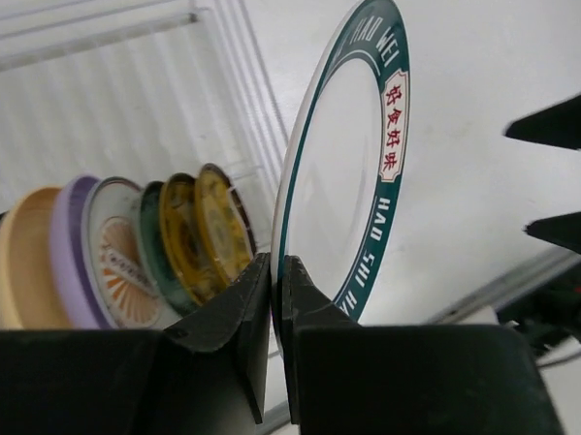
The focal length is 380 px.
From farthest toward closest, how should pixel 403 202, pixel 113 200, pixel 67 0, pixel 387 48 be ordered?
pixel 403 202, pixel 67 0, pixel 113 200, pixel 387 48

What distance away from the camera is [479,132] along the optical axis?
0.56 m

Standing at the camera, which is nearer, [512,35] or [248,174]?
[248,174]

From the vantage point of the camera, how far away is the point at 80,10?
42.3cm

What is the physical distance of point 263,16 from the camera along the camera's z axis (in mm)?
471

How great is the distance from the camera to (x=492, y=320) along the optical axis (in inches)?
22.84

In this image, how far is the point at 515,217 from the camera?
22.92 inches

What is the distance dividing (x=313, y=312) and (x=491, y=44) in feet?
2.00

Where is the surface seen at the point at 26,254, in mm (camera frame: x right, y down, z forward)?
(-194, 27, 276)

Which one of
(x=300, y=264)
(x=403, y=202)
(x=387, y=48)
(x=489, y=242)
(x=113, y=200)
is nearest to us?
(x=300, y=264)

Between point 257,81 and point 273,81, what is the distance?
0.065ft

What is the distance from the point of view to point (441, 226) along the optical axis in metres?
0.55

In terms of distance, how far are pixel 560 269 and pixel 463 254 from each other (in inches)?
7.04

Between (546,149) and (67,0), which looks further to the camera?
(546,149)

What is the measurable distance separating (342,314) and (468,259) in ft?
1.79

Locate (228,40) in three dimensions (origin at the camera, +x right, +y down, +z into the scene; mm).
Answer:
(-76, -217, 464)

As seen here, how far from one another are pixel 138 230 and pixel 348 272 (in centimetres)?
20.3

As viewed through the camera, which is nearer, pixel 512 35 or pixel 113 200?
pixel 113 200

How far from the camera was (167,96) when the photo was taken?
1.482ft

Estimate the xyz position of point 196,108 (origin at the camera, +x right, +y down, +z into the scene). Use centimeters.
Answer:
(-11.4, -13.3, 46.1)

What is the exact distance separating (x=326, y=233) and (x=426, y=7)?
46.6 cm

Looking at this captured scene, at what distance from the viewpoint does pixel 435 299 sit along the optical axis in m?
0.56

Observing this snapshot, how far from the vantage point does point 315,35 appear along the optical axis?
19.24 inches
